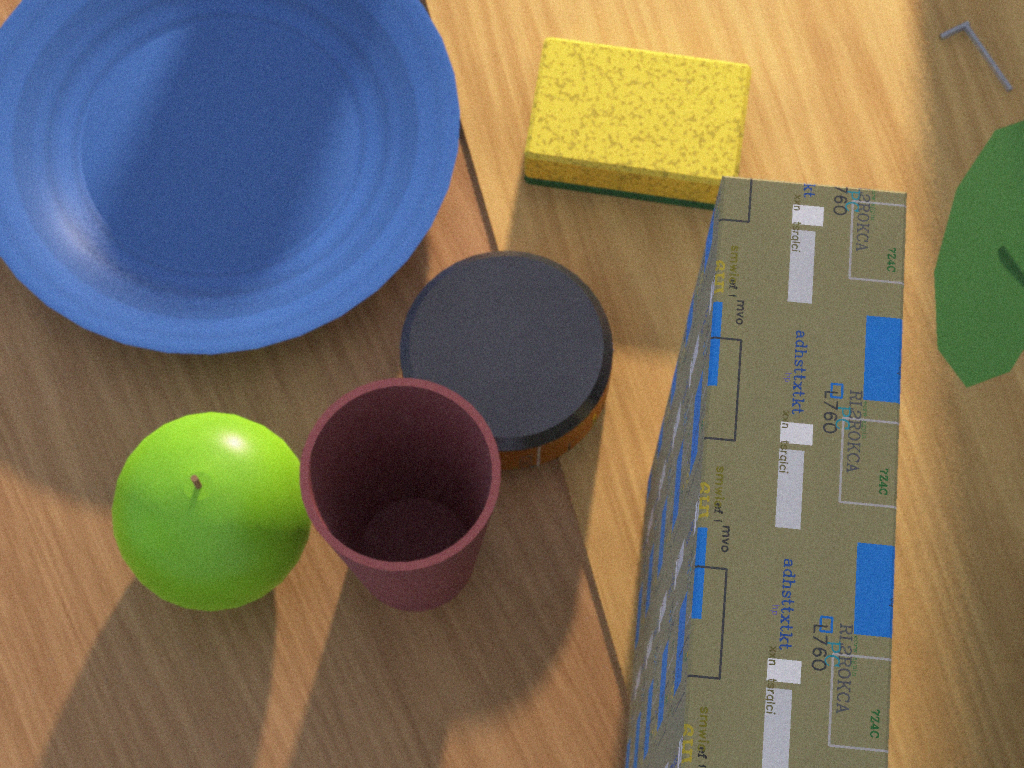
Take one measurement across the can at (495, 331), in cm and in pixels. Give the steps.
Real span ≈ 8.6 cm
Edge pixels: (436, 276), (593, 423)
Span in the image = √((593 − 436)² + (423 − 276)²) = 215 px
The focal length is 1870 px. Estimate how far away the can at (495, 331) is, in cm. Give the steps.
Depth = focal length × real span ÷ span in the image = 1870 × 8.6 ÷ 215 = 74.8 cm
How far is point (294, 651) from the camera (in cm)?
73.8
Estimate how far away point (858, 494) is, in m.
0.460
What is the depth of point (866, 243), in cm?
48.2
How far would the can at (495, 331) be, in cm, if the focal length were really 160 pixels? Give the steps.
Depth = focal length × real span ÷ span in the image = 160 × 8.6 ÷ 215 = 6.4 cm
